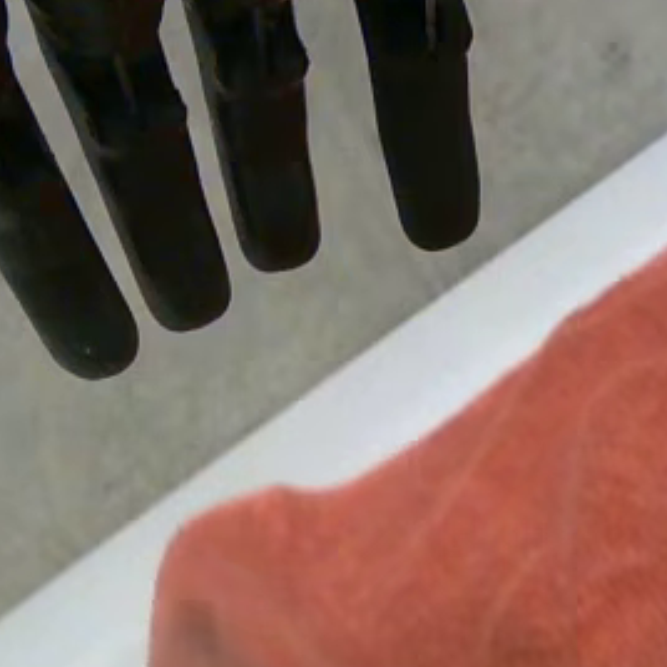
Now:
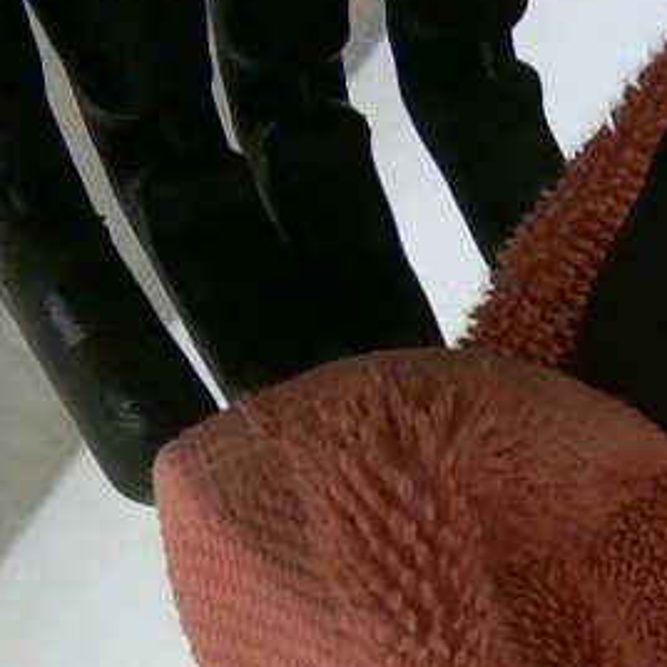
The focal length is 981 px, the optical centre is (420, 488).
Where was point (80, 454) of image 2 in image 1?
[64, 571]
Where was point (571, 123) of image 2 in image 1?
hidden
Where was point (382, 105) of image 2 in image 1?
[425, 349]
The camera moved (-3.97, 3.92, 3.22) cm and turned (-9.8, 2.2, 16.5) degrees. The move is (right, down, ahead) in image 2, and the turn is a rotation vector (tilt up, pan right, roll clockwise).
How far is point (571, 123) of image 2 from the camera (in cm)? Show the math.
Match in image 1: hidden, so can't triangulate
Depth ≈ 44.1 cm
